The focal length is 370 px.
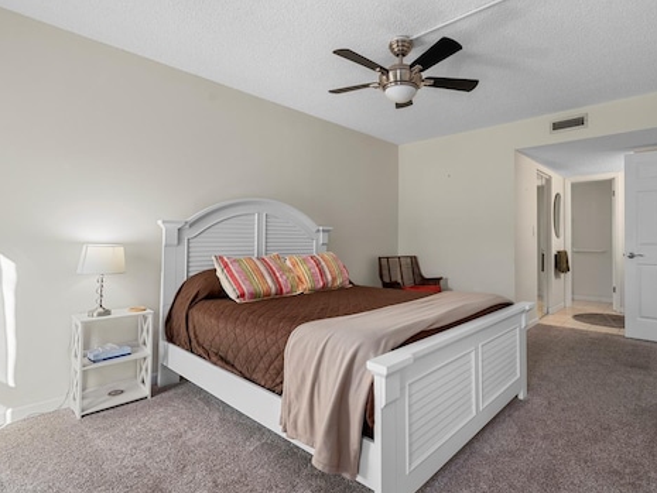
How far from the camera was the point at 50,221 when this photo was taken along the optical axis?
2618 mm

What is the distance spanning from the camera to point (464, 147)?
14.7 ft

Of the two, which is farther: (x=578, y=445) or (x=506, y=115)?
(x=506, y=115)

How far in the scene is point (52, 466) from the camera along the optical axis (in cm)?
203

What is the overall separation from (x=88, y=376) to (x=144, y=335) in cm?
42

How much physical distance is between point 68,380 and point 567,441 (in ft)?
10.2

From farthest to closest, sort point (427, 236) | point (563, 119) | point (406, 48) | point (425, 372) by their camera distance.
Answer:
point (427, 236)
point (563, 119)
point (406, 48)
point (425, 372)

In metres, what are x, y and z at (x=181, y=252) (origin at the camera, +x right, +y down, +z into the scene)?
(-1.12, 0.03, 3.08)

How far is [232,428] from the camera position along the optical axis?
228 cm

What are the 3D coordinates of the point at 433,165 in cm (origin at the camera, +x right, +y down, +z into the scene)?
(143, -109, 481)

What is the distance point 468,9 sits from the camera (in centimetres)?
202

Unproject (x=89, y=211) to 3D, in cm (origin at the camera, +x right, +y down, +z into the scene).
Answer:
(-161, -25, 276)

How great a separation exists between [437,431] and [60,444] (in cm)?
201

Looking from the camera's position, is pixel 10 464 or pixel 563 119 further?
pixel 563 119

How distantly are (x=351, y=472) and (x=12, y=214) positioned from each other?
8.15 ft

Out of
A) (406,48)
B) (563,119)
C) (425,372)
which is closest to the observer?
(425,372)

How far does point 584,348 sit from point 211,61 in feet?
14.0

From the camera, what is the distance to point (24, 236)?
8.32 ft

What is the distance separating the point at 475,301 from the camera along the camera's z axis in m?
2.30

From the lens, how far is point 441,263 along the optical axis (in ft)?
15.6

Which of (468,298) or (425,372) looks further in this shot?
(468,298)

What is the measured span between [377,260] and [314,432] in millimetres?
3398

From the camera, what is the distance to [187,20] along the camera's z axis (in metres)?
2.40
